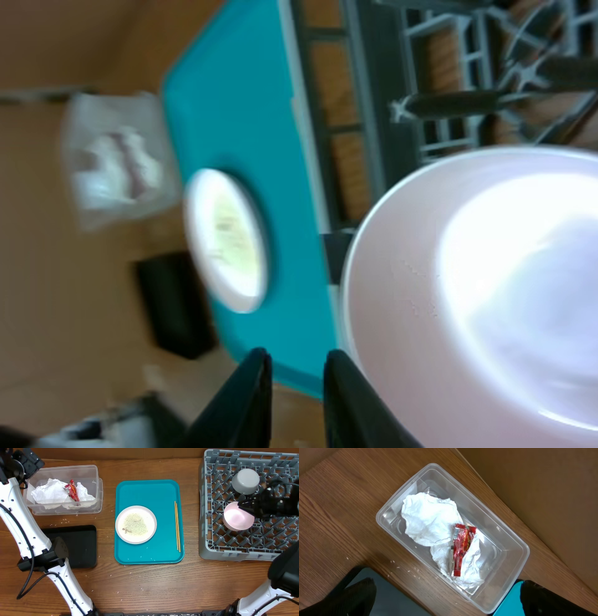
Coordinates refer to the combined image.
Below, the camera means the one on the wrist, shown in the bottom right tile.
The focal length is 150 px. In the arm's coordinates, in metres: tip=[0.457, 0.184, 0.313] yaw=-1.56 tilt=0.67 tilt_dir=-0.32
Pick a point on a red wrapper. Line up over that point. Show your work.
Red wrapper: pixel (459, 549)
Spot straight below the gripper: (418, 564)
Error right in the image ≈ 0.100 m
Error up in the image ≈ 0.042 m
Image right, in the arm's axes = (cos(yaw), sin(yaw)) = (cos(-1.56), sin(-1.56)) = (0.011, -1.000)
Image up, in the arm's axes = (-sin(yaw), cos(yaw)) = (1.000, 0.011)
Move = error right × image right + error up × image up = 0.100 × (0.011, -1.000) + 0.042 × (1.000, 0.011) = (0.043, -0.100) m
New position = tip + move = (0.457, 0.184) + (0.043, -0.100) = (0.500, 0.084) m
Length of the move = √(0.043² + (-0.100)²) = 0.109 m
Already lined up (within 0.02 m)? 0.109 ≥ 0.02, so no
